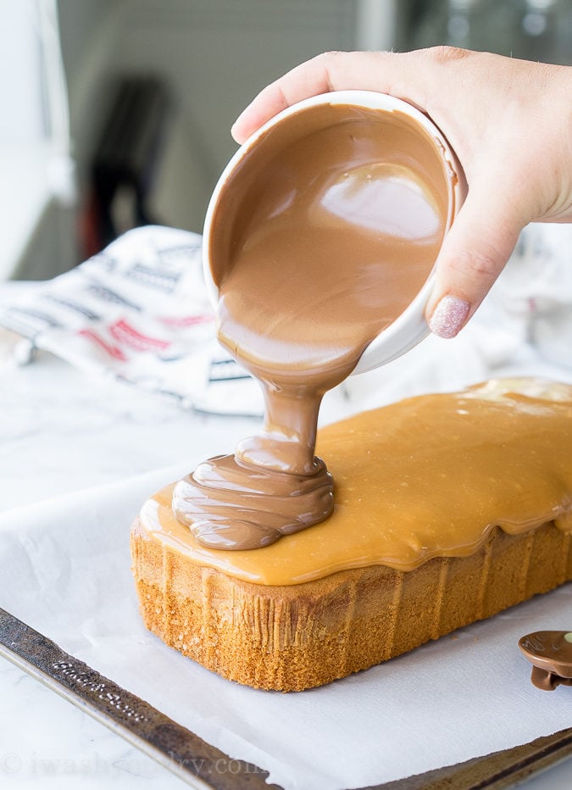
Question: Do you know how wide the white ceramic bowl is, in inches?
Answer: 4.4 inches

